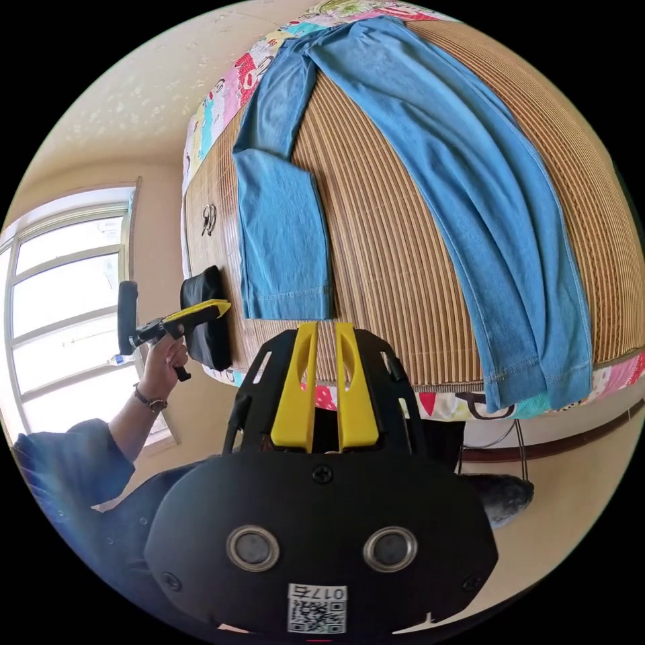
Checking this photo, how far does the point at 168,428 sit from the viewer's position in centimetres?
99.8

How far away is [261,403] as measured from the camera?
7.0 cm

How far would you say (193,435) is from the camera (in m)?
1.12

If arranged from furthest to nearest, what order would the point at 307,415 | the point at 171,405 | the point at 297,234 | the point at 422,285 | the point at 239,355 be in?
the point at 171,405, the point at 239,355, the point at 297,234, the point at 422,285, the point at 307,415

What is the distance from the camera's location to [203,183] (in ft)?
1.62

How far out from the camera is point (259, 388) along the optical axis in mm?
76

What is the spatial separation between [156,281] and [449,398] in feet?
5.06

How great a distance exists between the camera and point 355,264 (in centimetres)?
24.2

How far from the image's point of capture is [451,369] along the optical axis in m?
0.19

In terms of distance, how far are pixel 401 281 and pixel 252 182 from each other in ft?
1.25

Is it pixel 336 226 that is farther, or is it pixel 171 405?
pixel 171 405

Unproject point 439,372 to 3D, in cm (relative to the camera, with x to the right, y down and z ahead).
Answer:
(14.2, 5.3, 19.7)

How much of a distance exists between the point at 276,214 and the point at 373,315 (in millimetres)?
253

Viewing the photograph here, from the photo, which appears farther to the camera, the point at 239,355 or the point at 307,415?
the point at 239,355

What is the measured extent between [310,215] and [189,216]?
72.7 centimetres

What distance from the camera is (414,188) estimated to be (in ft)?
0.56

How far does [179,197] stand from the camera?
99.1 centimetres

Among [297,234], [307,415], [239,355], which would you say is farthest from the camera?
[239,355]

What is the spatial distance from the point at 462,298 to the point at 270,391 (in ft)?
0.68

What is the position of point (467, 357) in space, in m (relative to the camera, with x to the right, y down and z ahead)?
(0.165, 0.032, 0.176)

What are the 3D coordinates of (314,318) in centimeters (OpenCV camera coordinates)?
(-1.2, -1.6, 29.0)

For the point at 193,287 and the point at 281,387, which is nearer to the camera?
the point at 281,387

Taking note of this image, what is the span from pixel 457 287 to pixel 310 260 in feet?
0.68
